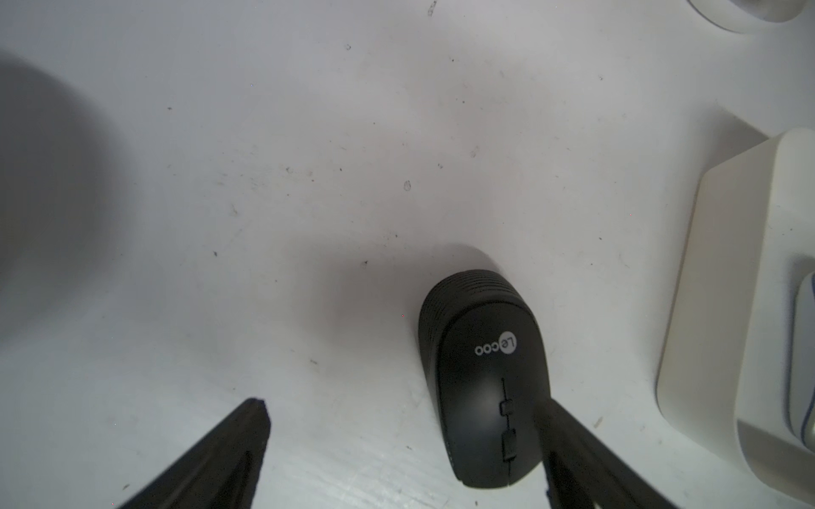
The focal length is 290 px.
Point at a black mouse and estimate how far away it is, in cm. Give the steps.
Location: (482, 352)
Opposite edges: (430, 392), (546, 362)
Size in the image = √((546 - 430)² + (392 - 362)²) = 120 px
True size ≈ 5.7 cm
Depth = focal length × true size / size in the image = 290 × 5.7 / 120 = 13.8 cm
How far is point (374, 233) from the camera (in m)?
0.156
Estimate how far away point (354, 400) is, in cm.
14.4
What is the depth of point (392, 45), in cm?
17.3
